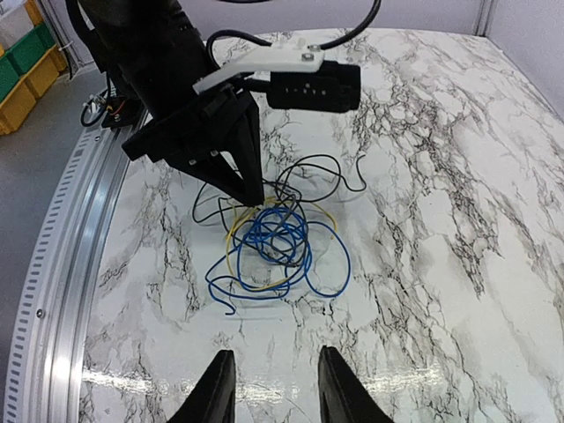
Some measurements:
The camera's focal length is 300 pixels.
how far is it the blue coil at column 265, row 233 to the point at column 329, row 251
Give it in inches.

2.5 inches

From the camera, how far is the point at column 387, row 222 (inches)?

11.3 inches

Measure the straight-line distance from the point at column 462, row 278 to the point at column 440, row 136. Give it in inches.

7.5 inches

